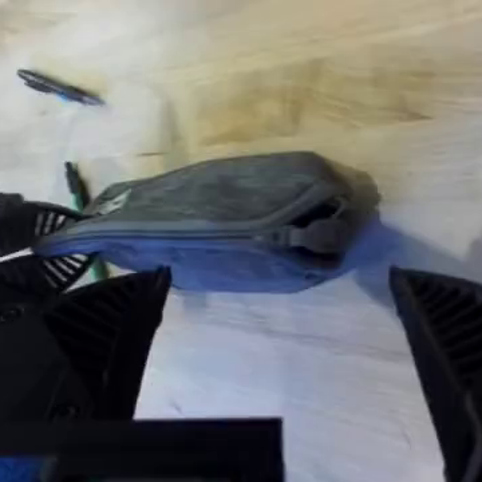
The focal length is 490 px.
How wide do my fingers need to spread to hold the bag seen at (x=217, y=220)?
For the bag seen at (x=217, y=220), the width is 80 mm.
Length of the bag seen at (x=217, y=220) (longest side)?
Taking its longest dimension, the bag seen at (x=217, y=220) measures about 189 mm.
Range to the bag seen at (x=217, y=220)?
In this image, the depth of the bag seen at (x=217, y=220) is roughly 256 mm.
